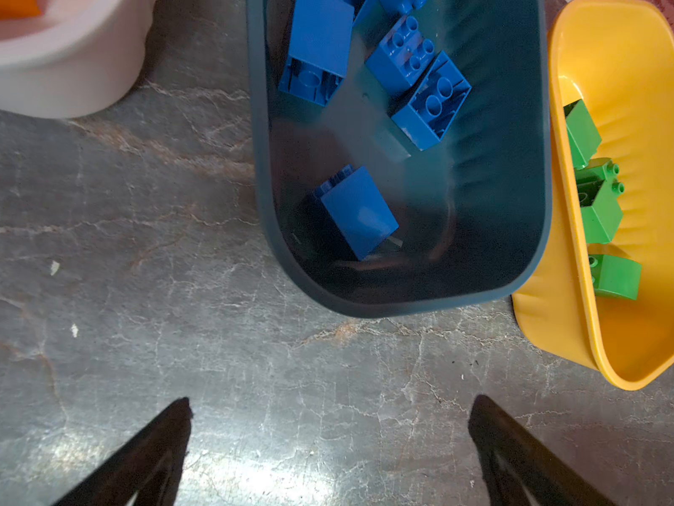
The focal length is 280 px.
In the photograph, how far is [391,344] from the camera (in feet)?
0.662

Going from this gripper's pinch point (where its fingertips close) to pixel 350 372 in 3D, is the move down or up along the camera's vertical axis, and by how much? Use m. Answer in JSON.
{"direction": "down", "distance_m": 0.023}

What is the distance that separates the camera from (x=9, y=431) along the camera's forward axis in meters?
0.125

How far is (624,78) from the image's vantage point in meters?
0.248

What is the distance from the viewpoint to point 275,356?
0.170m

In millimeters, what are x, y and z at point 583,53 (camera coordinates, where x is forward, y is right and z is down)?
(241, 206, -156)

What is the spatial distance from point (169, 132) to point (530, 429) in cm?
34.8

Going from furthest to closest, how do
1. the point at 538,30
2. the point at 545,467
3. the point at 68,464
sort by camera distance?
the point at 538,30 → the point at 68,464 → the point at 545,467

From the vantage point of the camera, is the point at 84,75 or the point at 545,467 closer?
the point at 545,467

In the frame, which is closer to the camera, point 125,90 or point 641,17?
point 125,90

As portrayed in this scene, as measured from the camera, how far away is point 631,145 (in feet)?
0.850

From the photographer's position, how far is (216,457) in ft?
0.517

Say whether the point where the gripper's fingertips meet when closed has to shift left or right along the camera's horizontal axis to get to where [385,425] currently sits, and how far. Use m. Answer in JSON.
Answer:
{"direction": "right", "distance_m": 0.037}

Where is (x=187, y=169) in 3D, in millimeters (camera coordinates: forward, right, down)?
(153, -81, -42)

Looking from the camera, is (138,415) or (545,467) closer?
(545,467)

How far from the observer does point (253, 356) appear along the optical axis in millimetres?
166

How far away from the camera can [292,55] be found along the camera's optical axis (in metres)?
0.140

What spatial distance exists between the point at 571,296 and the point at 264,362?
7.92 inches

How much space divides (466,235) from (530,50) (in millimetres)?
108

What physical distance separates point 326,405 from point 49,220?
0.174 metres

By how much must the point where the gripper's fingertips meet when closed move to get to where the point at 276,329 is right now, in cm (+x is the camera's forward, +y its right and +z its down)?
(7.6, -3.3, -0.8)

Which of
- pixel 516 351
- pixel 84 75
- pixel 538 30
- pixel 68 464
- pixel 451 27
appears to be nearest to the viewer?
pixel 84 75

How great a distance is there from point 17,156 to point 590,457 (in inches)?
19.18

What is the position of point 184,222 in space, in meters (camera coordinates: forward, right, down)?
(0.152, -0.083, -0.016)

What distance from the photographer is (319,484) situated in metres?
0.180

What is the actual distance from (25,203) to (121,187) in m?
0.038

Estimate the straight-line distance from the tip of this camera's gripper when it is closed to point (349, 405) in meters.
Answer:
0.105
